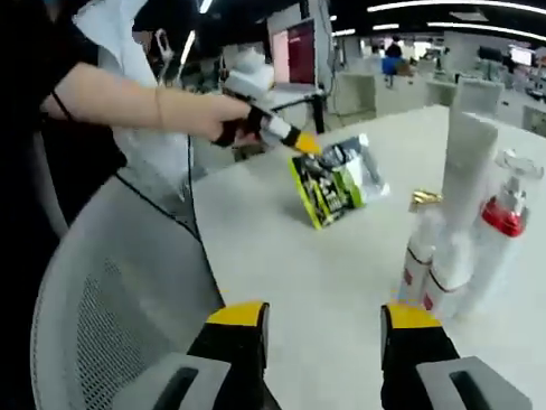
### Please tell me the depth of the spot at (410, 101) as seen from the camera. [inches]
89.5 in

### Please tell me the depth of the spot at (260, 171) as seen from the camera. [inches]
22.6 in

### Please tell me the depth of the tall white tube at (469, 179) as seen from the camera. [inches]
5.1 in

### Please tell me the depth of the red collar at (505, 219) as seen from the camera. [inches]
4.1 in

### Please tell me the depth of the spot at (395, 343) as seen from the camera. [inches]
2.7 in

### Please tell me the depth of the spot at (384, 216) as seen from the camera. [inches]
13.2 in

